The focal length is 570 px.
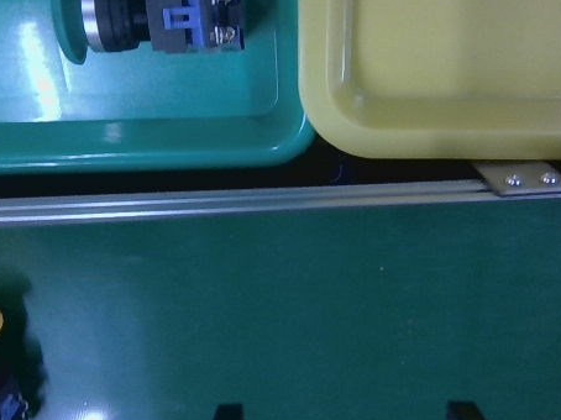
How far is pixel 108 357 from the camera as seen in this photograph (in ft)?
0.891

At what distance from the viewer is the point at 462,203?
0.233 m

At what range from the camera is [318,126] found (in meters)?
0.264

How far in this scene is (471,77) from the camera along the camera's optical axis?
28.0 cm

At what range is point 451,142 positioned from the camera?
0.865ft

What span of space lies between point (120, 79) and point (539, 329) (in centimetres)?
23.2

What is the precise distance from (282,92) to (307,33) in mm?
38

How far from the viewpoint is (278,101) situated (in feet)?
0.940

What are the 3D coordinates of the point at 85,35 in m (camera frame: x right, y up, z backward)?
(-0.082, 0.074, -0.247)

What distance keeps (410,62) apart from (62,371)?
0.734ft

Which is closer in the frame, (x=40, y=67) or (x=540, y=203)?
(x=540, y=203)

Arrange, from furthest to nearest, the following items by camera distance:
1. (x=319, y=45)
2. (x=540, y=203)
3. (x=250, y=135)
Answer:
(x=250, y=135)
(x=319, y=45)
(x=540, y=203)

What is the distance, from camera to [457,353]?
0.261 m

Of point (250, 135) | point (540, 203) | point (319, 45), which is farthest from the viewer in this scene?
point (250, 135)

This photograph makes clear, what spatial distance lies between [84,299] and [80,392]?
0.173 ft

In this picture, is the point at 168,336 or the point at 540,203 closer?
the point at 540,203

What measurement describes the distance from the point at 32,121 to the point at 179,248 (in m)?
0.115

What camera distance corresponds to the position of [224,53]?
0.927 ft

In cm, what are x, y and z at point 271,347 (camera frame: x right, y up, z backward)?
(-0.4, -6.4, -26.5)

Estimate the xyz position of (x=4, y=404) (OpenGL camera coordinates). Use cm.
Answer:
(-12.4, -8.8, -26.1)

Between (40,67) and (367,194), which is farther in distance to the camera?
(40,67)

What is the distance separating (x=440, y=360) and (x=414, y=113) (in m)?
0.117

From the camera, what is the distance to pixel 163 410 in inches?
11.07
